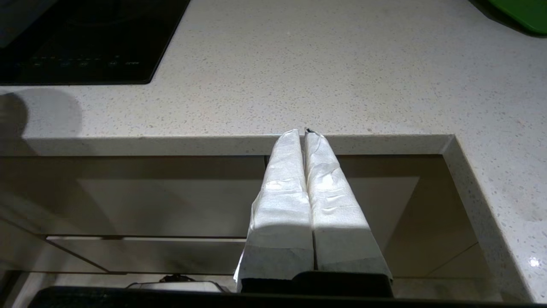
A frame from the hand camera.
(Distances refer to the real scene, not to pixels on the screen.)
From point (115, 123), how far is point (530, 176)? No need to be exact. 52 centimeters.
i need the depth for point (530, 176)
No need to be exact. 30 centimeters.
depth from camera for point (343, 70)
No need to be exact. 42 centimeters.
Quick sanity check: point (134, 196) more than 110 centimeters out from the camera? No.
